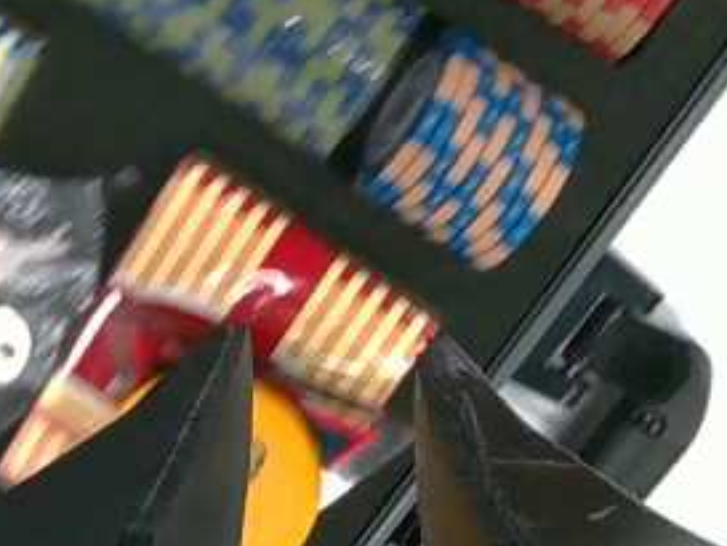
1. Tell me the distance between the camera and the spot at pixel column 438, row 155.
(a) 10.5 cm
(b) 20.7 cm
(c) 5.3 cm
(b) 20.7 cm
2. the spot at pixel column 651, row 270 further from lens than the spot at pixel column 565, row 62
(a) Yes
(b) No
(a) Yes
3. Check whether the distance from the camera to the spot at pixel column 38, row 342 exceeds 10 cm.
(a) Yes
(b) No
(a) Yes
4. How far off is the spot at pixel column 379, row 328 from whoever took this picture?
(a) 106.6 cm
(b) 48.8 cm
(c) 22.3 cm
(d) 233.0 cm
(c) 22.3 cm
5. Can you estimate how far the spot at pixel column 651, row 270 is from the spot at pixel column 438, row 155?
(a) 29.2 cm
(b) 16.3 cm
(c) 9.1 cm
(c) 9.1 cm
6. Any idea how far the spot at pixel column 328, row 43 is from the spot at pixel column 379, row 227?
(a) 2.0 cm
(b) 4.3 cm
(b) 4.3 cm
